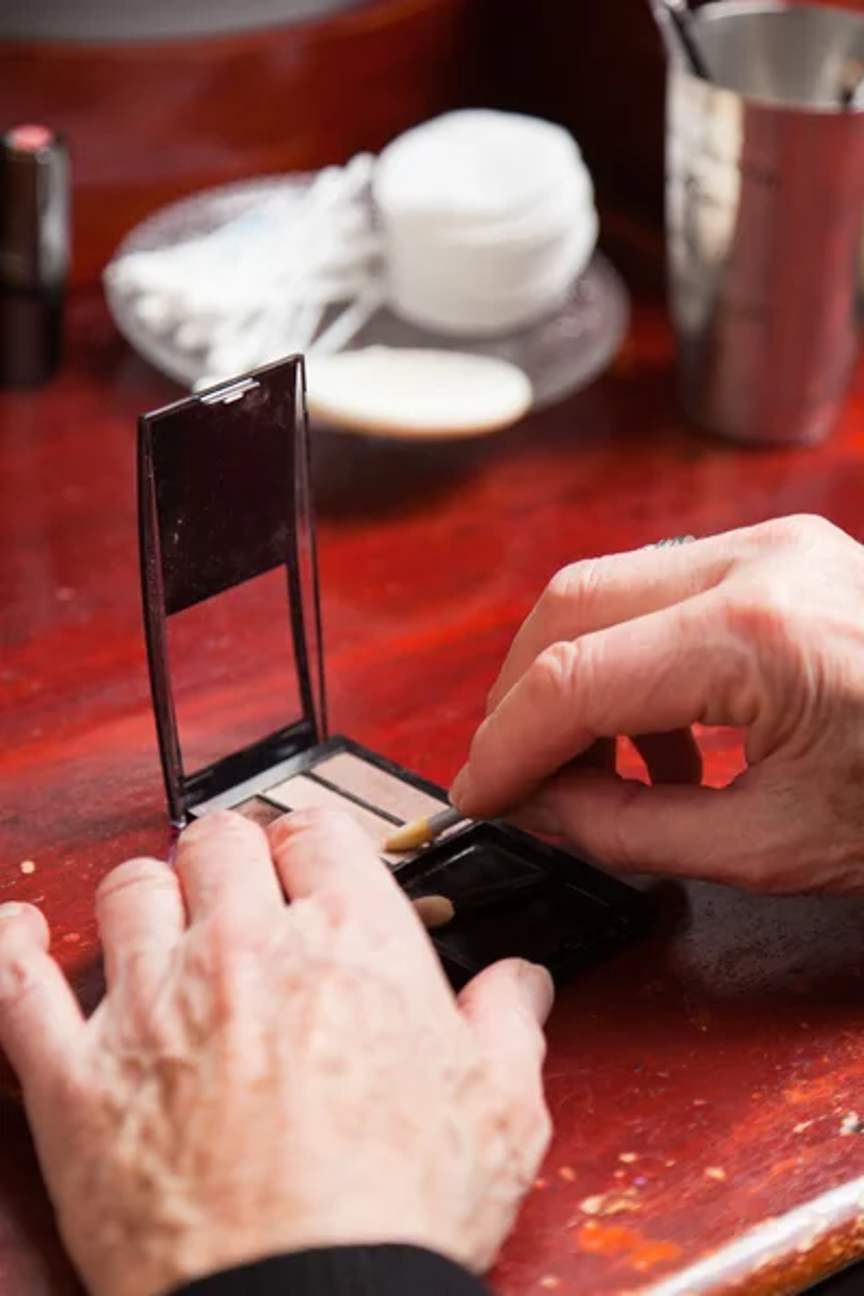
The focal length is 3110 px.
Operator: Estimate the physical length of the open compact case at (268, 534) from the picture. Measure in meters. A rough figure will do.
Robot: Best guess, 0.13 meters.
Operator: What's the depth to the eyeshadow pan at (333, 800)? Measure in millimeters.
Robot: The camera is 589 millimeters from the eyeshadow pan at (333, 800).
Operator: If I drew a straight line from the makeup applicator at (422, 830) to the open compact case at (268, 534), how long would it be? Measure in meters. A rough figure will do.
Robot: They're about 0.07 meters apart.
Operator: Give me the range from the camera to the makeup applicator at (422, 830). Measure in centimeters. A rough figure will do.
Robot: Its depth is about 57 centimeters.
